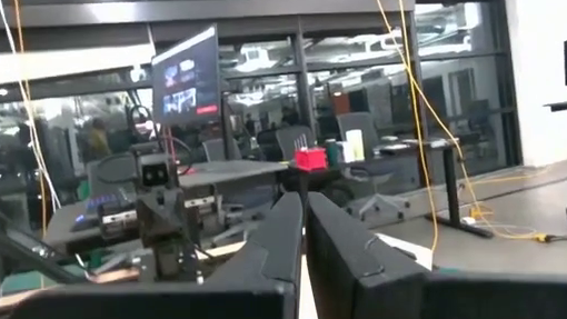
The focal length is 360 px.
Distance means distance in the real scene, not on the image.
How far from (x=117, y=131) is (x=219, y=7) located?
62.34 inches

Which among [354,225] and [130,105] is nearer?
[354,225]

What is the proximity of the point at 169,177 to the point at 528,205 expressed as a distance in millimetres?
3885

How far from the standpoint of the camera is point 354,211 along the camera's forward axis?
388.7cm

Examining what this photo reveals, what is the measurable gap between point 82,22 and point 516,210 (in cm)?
433.6

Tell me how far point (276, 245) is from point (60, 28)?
3.854 meters

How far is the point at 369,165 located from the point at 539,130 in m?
3.304

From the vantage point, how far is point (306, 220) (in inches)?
3.55

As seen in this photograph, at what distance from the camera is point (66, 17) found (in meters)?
3.080

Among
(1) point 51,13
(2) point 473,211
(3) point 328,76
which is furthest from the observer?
(3) point 328,76

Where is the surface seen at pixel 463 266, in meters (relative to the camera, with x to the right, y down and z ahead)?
(1.205, 0.717, 2.508)

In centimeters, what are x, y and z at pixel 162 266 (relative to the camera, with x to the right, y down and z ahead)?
(-23.8, 21.0, 70.8)

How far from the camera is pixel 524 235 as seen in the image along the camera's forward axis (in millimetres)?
2883

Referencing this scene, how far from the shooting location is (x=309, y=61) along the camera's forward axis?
390.7cm

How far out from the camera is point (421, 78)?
4.402 meters

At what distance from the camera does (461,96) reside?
459.6cm

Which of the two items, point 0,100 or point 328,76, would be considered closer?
point 0,100

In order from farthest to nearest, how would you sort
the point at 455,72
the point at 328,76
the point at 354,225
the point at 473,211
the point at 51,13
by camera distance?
the point at 455,72
the point at 328,76
the point at 473,211
the point at 51,13
the point at 354,225

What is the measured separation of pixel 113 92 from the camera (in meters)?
3.352

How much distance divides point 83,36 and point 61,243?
2.878m

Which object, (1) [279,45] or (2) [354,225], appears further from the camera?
(1) [279,45]

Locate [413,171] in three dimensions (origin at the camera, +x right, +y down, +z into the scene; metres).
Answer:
(1.567, 0.144, 4.467)

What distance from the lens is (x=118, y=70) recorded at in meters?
3.350
